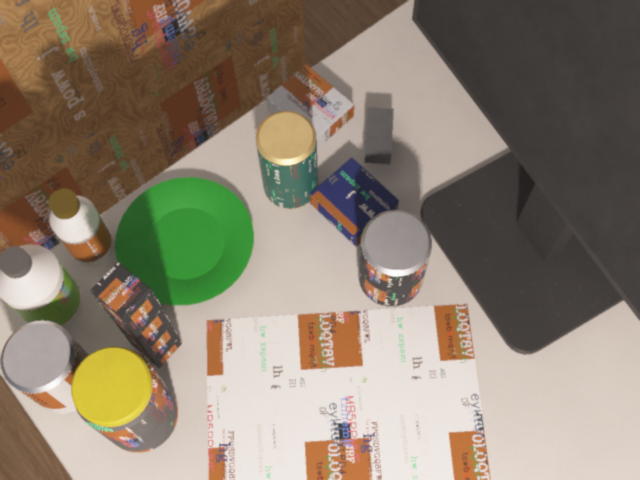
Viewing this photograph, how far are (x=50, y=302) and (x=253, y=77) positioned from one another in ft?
3.049

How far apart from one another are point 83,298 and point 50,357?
147 mm

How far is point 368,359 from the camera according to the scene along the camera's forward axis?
98.1 centimetres

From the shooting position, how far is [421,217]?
1.039 m

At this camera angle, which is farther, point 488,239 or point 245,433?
point 488,239

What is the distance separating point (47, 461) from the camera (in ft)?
5.746

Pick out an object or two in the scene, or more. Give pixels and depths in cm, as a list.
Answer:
- bottle (80,228): 94.3 cm
- box (137,314): 83.1 cm

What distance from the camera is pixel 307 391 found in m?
0.968

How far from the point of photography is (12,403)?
1797mm

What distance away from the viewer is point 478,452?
94.0 centimetres

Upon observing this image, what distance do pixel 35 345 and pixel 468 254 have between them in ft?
1.583

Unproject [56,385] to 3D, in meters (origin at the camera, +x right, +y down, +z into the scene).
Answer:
(-0.259, 0.143, 0.867)

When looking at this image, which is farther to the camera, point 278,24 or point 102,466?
point 278,24

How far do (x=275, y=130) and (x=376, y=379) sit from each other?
29.4cm

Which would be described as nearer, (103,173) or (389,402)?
(389,402)

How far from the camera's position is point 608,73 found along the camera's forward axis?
695 millimetres

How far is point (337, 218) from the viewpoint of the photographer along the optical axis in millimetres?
1015

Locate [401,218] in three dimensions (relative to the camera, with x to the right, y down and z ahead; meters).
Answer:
(0.085, -0.023, 0.926)
